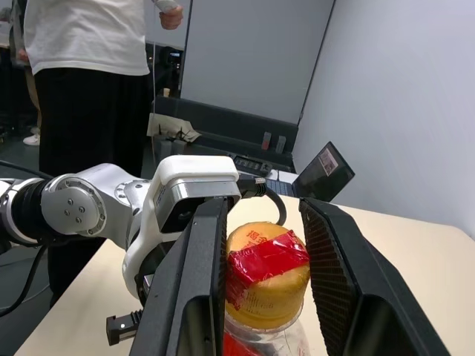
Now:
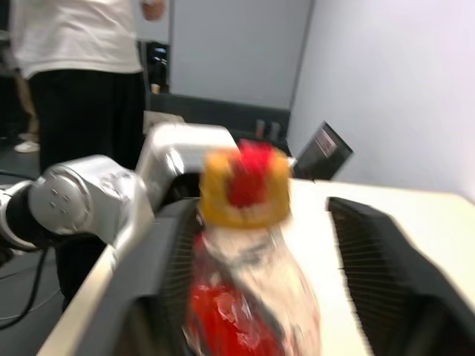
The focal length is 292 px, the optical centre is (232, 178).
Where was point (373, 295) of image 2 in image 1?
on the gripper
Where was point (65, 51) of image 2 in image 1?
[73, 51]
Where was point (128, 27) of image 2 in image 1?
[138, 30]
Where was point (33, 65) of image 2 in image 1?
[41, 62]
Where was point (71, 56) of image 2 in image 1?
[79, 56]
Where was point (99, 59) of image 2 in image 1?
[106, 61]
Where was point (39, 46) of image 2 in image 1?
[49, 43]
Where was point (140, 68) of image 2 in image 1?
[148, 71]
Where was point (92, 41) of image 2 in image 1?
[101, 42]
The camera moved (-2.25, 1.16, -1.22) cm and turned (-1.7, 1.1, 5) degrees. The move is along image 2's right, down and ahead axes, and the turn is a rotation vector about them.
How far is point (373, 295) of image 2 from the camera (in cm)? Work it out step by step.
In image 1: it moves with the camera, so can't triangulate
Estimated depth ≈ 7.2 cm
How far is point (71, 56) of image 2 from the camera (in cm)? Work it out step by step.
In image 1: (79, 56)
Lens distortion: small
With the camera's turn undone = (79, 56) rotated by (1.7, -1.1, -5) degrees = (59, 59)
Shift in x = 59 − 71 = -12 px
Pixels from centre = 59 − 232 = -173 px
Depth = (focal length × move right − pixels from centre × move ahead) ÷ shift = (292 × (-2.25) − (-173) × (-1.22)) ÷ (-12) = (-657 − 211.06) ÷ (-12) = -868.06 ÷ (-12) = 72.3 cm
